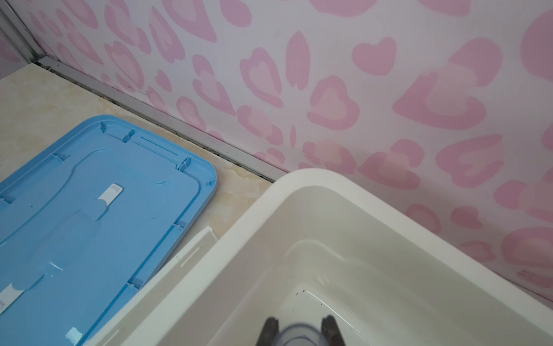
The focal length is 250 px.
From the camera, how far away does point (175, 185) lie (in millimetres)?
357

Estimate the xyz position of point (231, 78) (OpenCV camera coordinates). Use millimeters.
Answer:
(-54, -109, 325)

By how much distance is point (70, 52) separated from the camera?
514 millimetres

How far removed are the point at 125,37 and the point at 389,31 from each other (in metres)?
0.365

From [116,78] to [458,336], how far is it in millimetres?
583

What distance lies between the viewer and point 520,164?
0.200 m

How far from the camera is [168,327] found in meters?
0.113

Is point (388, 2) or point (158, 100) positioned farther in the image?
point (158, 100)

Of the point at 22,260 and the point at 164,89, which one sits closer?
the point at 22,260

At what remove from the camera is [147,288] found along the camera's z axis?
0.472 feet

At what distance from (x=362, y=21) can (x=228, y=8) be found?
0.137 m

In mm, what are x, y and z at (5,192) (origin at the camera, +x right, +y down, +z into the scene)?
(-351, 25, 357)

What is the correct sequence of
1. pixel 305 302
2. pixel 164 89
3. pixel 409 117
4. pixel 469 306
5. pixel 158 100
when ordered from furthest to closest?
1. pixel 158 100
2. pixel 164 89
3. pixel 305 302
4. pixel 409 117
5. pixel 469 306

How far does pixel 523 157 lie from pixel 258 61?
0.266m

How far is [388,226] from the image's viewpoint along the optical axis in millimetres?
136

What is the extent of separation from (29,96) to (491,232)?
0.723 m

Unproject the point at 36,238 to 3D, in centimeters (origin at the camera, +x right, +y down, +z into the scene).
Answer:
(-28.6, 7.4, 32.1)

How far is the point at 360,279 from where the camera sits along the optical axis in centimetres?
18.9

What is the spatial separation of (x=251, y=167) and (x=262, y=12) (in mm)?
197

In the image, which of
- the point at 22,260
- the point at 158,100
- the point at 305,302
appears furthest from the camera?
the point at 158,100

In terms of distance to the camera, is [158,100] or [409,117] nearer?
[409,117]

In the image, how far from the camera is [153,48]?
37.1cm

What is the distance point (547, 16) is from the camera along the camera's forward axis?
14.3cm
